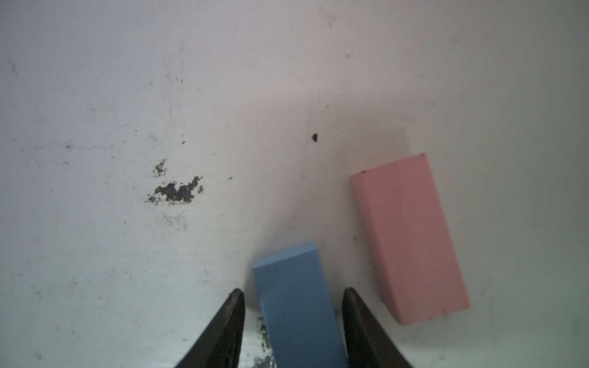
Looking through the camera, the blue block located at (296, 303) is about 8.4 cm away.
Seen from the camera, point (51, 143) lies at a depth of 10.8 cm.
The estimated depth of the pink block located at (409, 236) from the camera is 8.4 cm.
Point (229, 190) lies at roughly 10.3 cm from the camera.
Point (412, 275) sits 8.3 cm from the camera.
